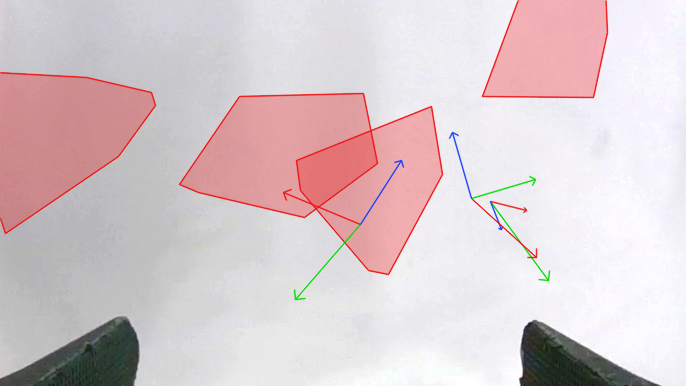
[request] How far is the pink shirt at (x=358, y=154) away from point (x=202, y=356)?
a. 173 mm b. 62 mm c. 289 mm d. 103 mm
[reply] d
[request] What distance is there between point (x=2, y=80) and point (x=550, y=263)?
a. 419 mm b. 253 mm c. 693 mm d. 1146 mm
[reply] b
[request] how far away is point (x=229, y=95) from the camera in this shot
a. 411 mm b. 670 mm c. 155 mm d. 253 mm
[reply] d
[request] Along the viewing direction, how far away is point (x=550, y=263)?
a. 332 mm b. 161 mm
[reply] a
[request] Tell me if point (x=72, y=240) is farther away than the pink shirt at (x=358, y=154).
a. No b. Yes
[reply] a
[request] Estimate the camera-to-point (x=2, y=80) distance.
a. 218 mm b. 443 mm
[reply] a
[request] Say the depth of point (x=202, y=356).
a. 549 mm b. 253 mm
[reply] b
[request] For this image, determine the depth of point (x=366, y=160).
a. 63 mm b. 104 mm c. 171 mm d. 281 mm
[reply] d
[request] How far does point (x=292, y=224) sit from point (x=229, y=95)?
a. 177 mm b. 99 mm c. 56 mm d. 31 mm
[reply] c
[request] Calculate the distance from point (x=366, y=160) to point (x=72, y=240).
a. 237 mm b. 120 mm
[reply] b
